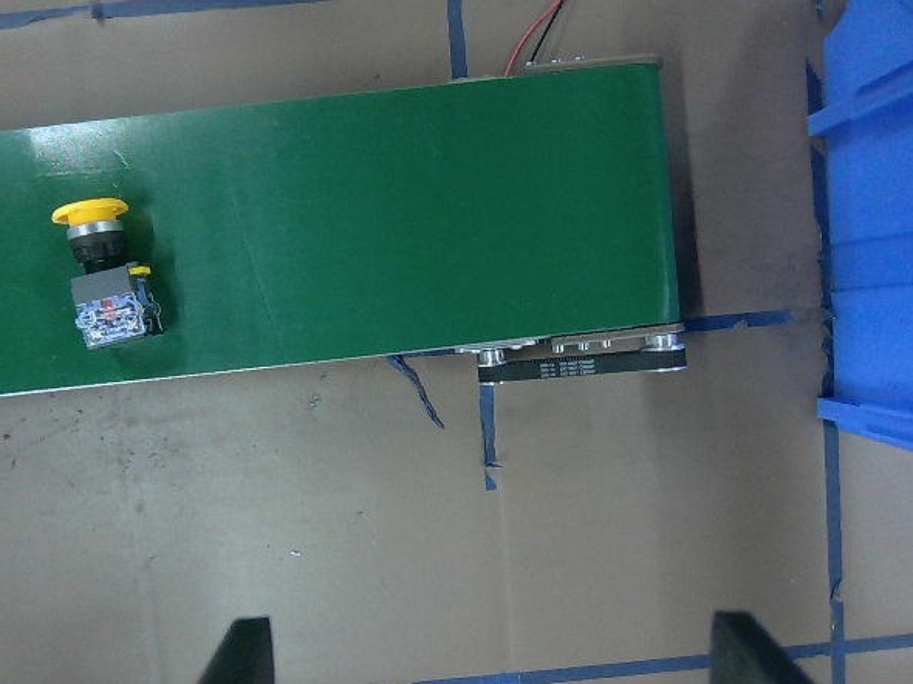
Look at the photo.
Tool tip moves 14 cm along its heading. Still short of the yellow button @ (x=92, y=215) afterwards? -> Yes.
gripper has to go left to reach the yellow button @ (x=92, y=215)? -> Yes.
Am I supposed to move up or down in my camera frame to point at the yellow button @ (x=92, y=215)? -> Up.
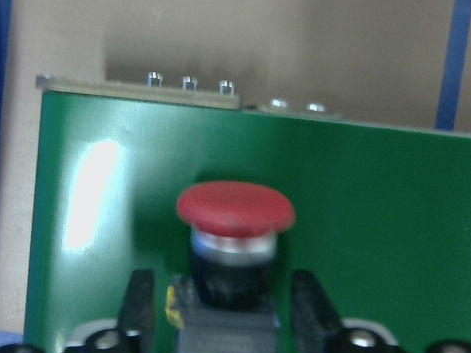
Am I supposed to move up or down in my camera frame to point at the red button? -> Up.
